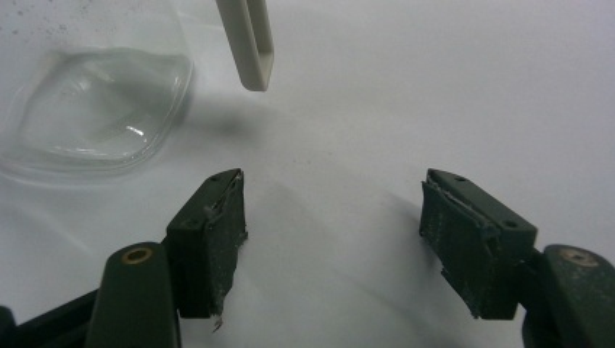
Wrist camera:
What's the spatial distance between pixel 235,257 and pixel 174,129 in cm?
7.2
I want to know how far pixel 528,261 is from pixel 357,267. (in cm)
5.0
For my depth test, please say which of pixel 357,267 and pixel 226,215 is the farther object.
pixel 357,267
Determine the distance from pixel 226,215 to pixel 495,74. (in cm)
13.9
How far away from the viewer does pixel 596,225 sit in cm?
10.8
